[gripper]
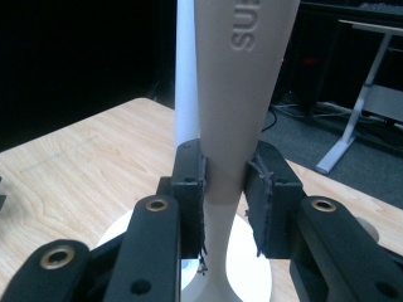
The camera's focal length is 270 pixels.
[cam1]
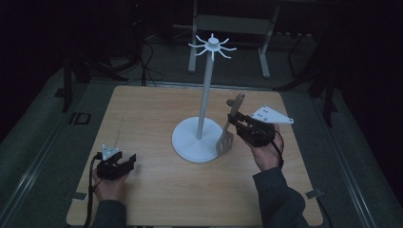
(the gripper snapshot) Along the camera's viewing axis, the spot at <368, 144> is 170 centimeters out.
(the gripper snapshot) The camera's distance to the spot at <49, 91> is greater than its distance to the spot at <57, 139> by 82 centimeters.
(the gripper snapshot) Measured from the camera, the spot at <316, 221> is 6 centimeters away.
